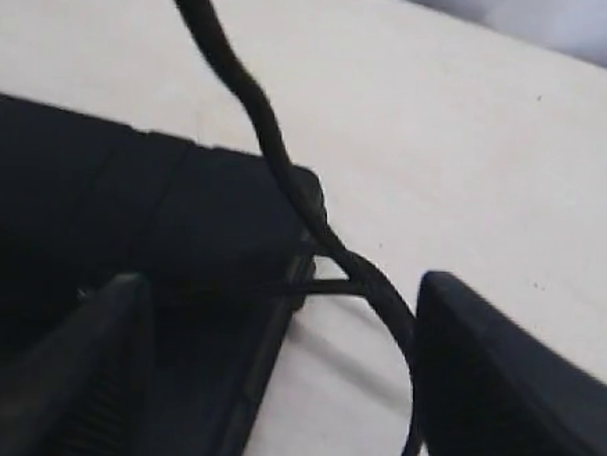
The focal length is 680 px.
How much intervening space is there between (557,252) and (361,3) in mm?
226

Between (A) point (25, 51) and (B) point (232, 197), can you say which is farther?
(A) point (25, 51)

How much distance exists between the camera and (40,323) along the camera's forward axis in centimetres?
32.1

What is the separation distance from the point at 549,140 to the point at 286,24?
0.194 metres

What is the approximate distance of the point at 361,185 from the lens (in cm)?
41.1

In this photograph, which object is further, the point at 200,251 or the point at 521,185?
the point at 521,185

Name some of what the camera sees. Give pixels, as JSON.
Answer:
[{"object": "black cord", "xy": [236, 67]}]

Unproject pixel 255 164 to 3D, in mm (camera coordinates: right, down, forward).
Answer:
(-25, -33, 356)

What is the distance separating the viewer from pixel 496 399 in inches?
3.61

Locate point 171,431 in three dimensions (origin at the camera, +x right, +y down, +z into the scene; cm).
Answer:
(-5.4, 8.2, 28.4)

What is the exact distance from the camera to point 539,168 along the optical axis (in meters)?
0.416

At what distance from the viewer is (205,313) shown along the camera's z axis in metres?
0.312

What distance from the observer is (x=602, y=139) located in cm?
42.7

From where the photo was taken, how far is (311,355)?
0.358 meters

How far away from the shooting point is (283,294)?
0.320 meters

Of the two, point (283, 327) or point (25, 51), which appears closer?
point (283, 327)

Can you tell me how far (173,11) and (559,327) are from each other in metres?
0.331

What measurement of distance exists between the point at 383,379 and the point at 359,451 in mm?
36
